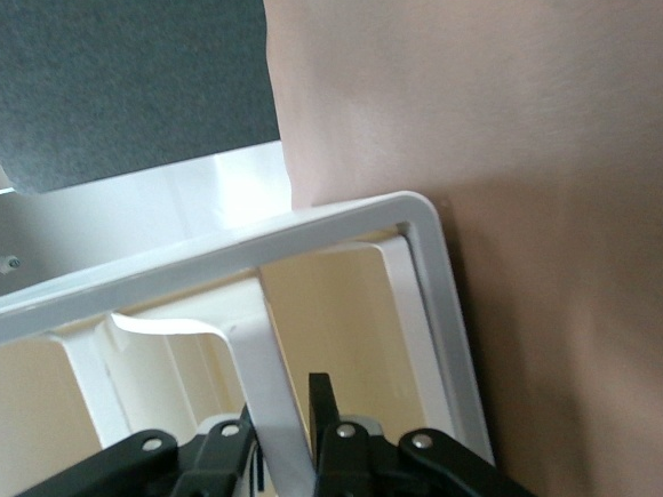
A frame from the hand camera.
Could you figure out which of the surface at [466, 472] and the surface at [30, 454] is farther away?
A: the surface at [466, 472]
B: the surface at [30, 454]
B
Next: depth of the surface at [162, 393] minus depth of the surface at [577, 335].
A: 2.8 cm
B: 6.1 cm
B
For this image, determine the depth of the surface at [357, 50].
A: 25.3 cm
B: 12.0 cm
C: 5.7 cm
A
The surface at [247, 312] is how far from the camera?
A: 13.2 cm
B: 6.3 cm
A
